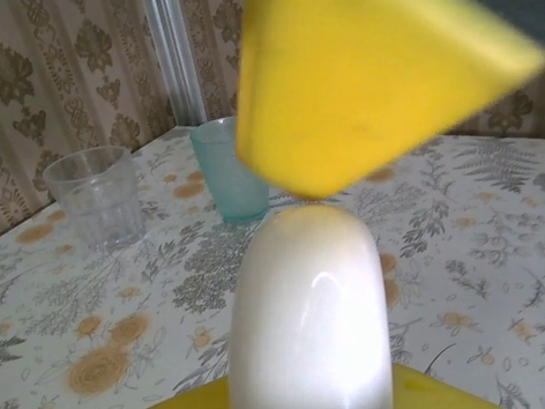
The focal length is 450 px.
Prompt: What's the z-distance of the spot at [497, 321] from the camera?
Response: around 0.313 m

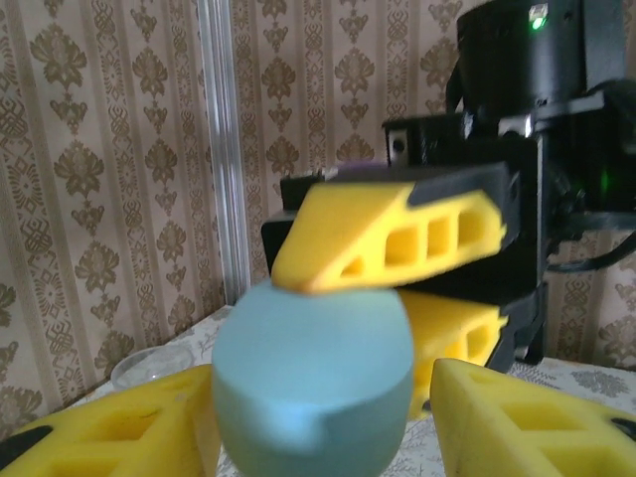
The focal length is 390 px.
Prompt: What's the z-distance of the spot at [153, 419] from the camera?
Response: around 0.067 m

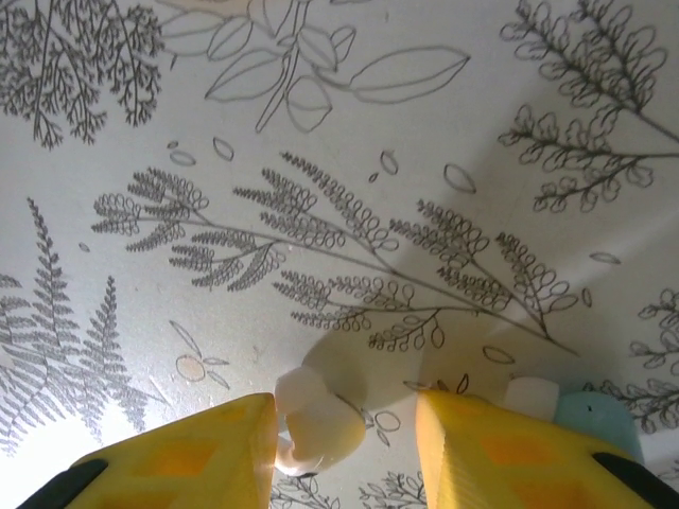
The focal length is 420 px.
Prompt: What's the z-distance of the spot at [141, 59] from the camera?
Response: around 0.084 m

